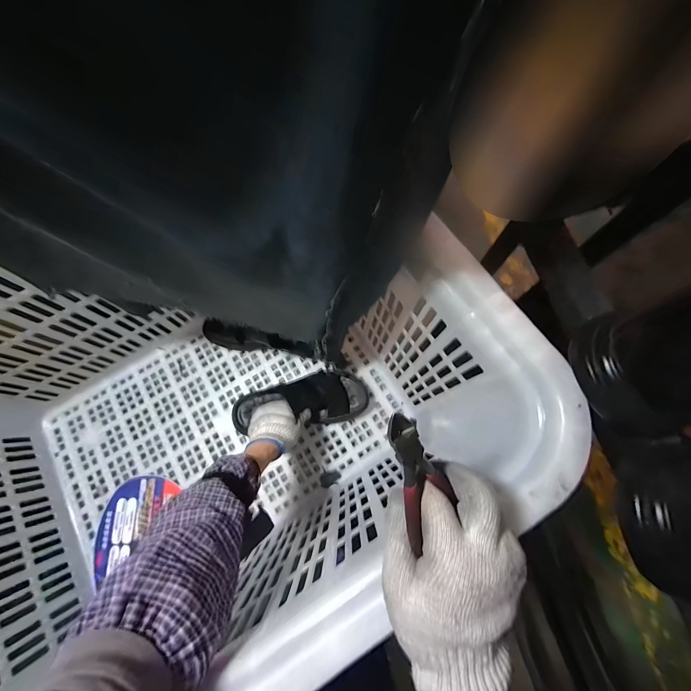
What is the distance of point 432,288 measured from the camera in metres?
0.339

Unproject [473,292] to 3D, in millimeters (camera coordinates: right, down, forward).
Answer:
(125, -53, 296)

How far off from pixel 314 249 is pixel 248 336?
45.5 centimetres

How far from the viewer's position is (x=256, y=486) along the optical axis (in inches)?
15.46

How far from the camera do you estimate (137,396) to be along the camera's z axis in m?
0.690

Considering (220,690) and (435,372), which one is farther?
(435,372)

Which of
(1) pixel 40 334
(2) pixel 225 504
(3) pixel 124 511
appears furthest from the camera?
(3) pixel 124 511

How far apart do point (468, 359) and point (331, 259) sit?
0.198 m

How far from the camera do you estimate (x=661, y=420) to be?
242 millimetres

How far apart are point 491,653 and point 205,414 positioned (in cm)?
62.9

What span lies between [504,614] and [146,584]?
0.247 metres

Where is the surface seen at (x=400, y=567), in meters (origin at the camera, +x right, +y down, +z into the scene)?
(0.036, 0.144, 0.196)

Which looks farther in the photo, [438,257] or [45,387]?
[45,387]

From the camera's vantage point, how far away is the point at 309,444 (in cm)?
64.1

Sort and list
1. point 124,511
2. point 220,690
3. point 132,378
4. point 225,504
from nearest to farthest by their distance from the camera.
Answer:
point 220,690 < point 225,504 < point 124,511 < point 132,378

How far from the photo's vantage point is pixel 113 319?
58.2cm

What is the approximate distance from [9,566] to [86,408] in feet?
0.953

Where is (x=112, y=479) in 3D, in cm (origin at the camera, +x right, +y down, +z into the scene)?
(-49.6, 28.5, 64.3)

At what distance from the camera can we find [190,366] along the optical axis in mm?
703

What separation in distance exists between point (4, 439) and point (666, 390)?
3.294 ft

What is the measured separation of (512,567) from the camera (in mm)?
185

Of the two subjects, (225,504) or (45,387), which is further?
(45,387)

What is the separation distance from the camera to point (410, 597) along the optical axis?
184 mm
